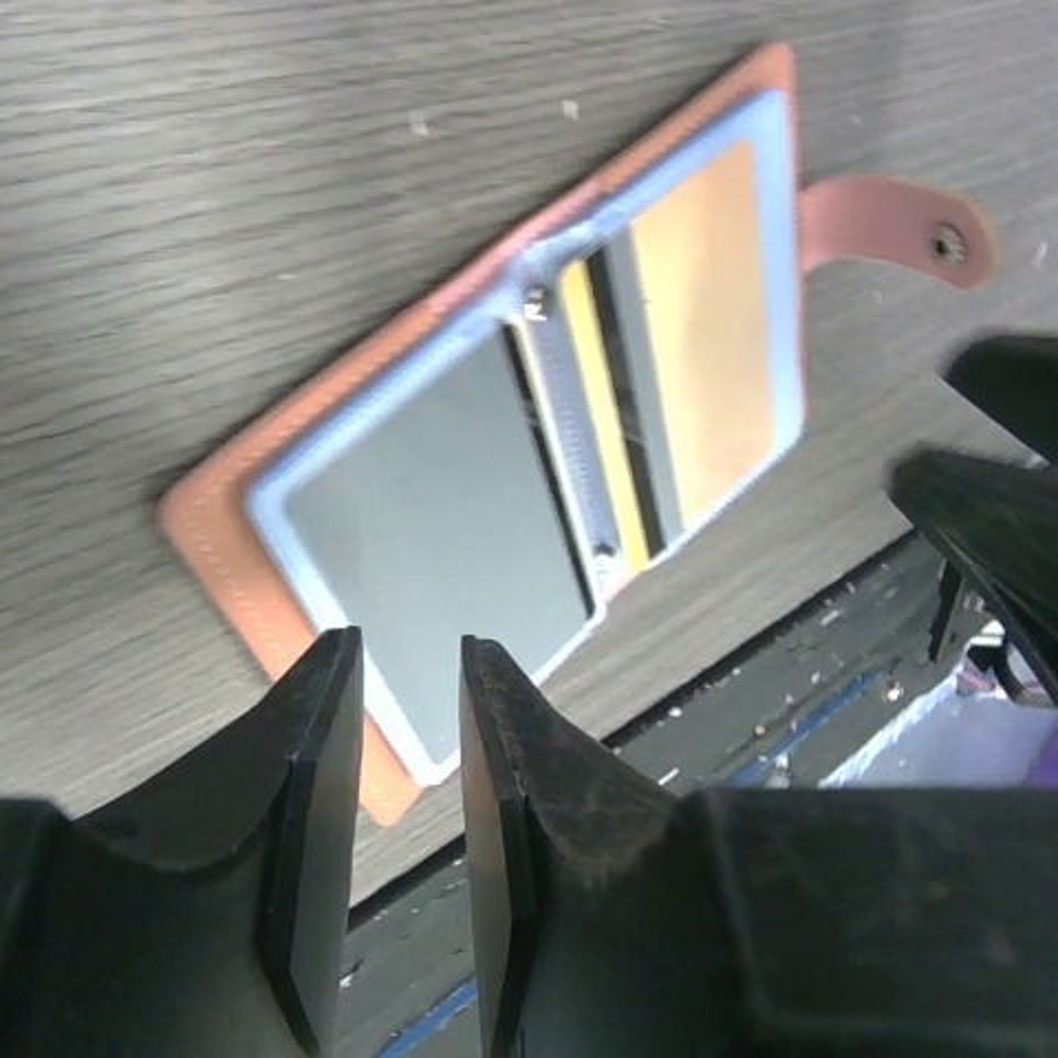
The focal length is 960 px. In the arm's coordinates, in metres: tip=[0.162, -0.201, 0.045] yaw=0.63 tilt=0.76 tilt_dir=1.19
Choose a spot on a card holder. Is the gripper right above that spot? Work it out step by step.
Card holder: pixel (503, 457)
Going straight down, the gripper lands at: (310, 581)
Offset right in the picture ≈ 0.043 m
Offset up in the picture ≈ 0.013 m
Picture right, in the arm's axes = (cos(yaw), sin(yaw)) = (cos(0.63), sin(0.63)) = (0.808, 0.589)
Picture up, in the arm's axes = (-sin(yaw), cos(yaw)) = (-0.589, 0.808)
Move = offset right × picture right + offset up × picture up = 0.043 × (0.808, 0.589) + 0.013 × (-0.589, 0.808) = (0.027, 0.036) m
Goal = tip + move = (0.162, -0.201) + (0.027, 0.036) = (0.189, -0.165) m
Distance to move = √(0.027² + 0.036²) = 0.045 m
Lined up (within 0.02 m)? 0.045 ≥ 0.02, so no
